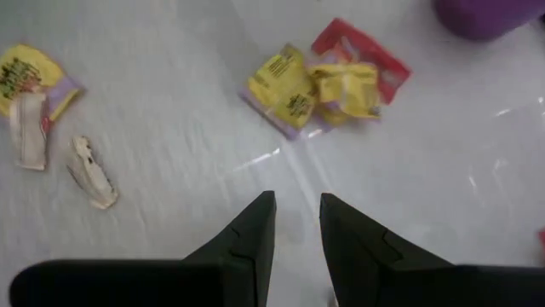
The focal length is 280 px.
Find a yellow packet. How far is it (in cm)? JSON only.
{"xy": [281, 85], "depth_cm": 29.2}
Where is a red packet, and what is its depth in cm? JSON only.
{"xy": [375, 55], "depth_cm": 31.6}
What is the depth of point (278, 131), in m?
0.294
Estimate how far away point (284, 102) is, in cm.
28.8
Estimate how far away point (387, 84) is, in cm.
31.1
